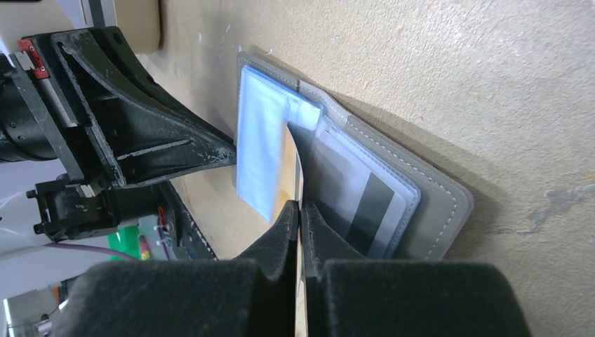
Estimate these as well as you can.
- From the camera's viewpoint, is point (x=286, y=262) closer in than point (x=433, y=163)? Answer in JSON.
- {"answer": true}
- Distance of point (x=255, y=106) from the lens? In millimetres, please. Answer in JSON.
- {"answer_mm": 176}
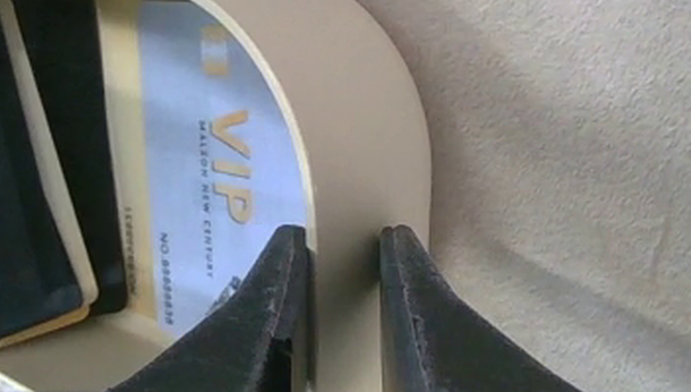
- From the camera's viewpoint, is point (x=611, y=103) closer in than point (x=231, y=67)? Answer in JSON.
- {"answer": true}
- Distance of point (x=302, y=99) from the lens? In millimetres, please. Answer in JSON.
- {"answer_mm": 134}
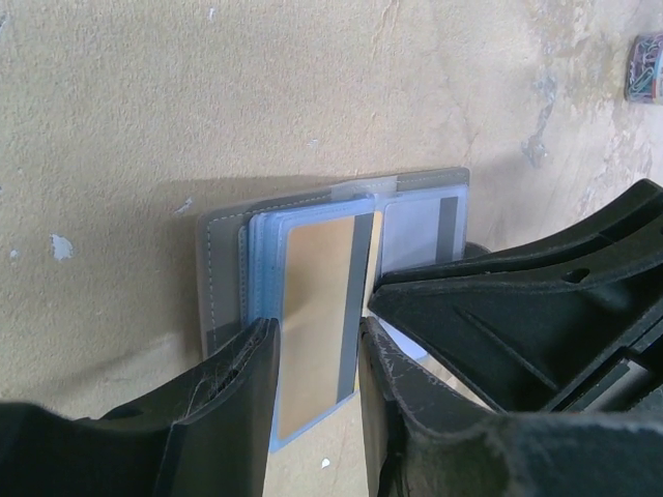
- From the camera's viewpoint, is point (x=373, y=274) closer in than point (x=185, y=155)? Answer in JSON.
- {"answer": false}
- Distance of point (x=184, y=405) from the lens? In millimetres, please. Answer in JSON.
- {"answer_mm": 76}
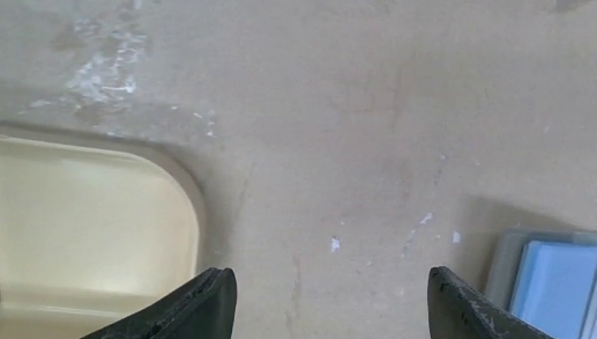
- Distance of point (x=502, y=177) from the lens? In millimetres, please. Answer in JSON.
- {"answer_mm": 276}
